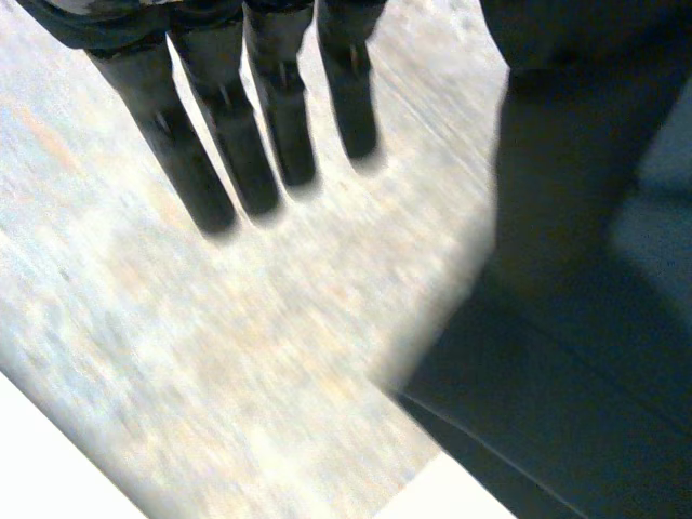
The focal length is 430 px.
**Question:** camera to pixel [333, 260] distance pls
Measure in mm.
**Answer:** ~505 mm.

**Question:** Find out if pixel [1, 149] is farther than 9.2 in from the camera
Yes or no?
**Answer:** Yes.

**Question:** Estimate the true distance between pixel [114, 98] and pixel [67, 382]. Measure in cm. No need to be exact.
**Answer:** ~34 cm.

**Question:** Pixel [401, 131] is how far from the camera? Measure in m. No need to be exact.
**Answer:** ~0.51 m.

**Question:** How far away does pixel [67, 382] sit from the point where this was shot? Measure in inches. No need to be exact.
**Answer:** ~19 in.

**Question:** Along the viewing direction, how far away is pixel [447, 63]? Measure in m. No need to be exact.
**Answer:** ~0.51 m.

